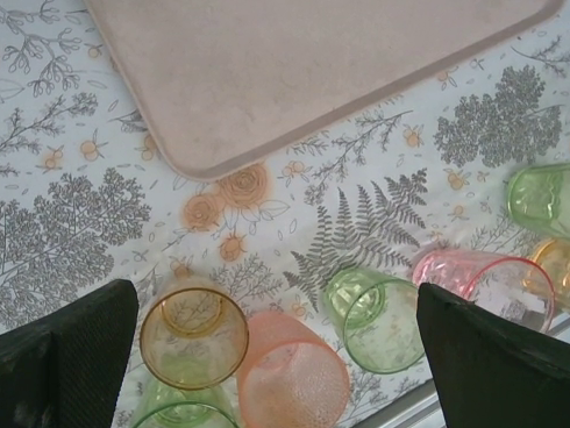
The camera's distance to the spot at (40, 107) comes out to 334 millimeters.
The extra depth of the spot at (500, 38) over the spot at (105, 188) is 58 millimeters.
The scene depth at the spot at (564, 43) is 427 millimeters.
